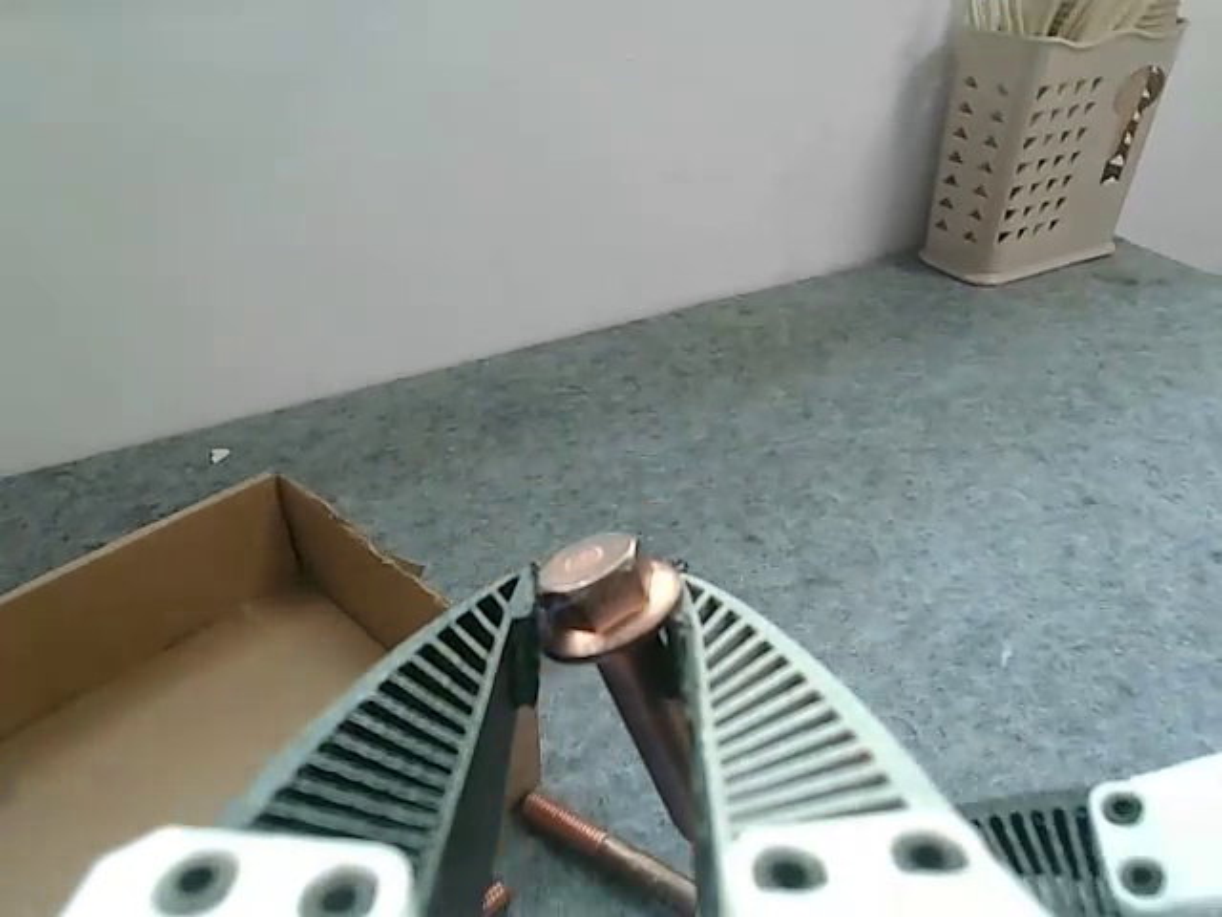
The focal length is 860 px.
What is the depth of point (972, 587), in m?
0.357
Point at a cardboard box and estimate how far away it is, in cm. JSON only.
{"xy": [163, 660], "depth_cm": 32.3}
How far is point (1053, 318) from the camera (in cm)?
57.1
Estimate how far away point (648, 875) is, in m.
0.248
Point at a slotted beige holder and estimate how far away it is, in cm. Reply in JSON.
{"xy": [1051, 115], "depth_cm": 56.5}
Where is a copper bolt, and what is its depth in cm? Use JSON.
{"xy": [554, 820], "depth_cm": 26.4}
